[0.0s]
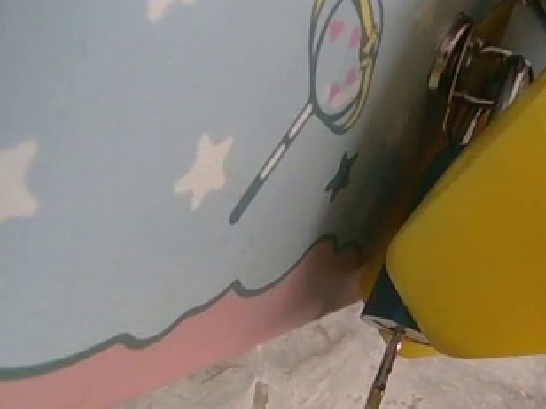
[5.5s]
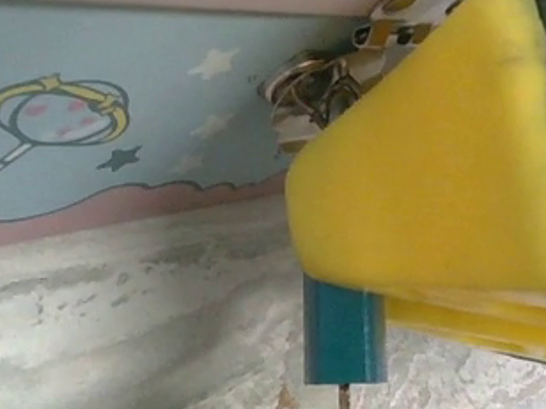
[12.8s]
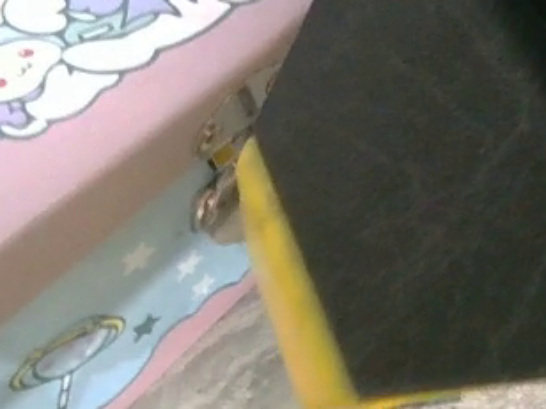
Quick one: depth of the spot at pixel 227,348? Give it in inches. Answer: roughly 6.2 in
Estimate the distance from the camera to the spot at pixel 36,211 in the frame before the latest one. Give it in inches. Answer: roughly 4.1 in
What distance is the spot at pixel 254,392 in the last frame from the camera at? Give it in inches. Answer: roughly 5.9 in
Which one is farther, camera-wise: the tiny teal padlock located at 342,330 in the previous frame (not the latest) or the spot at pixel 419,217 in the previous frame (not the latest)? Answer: the tiny teal padlock located at 342,330 in the previous frame (not the latest)
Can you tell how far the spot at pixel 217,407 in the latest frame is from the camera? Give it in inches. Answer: roughly 5.9 in
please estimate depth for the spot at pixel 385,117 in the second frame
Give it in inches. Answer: roughly 2.9 in
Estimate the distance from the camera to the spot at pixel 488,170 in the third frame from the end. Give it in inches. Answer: roughly 2.6 in
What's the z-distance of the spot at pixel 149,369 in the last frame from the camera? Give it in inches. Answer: roughly 5.8 in
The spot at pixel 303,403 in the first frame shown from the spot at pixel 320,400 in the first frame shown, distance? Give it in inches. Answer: roughly 0.3 in
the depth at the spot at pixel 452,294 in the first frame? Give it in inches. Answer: roughly 2.9 in
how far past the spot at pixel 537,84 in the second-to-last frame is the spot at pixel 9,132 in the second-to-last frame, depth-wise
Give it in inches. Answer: roughly 0.9 in
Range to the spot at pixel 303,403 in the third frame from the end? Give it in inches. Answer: roughly 8.7 in
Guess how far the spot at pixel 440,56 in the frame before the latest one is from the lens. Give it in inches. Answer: roughly 2.7 in
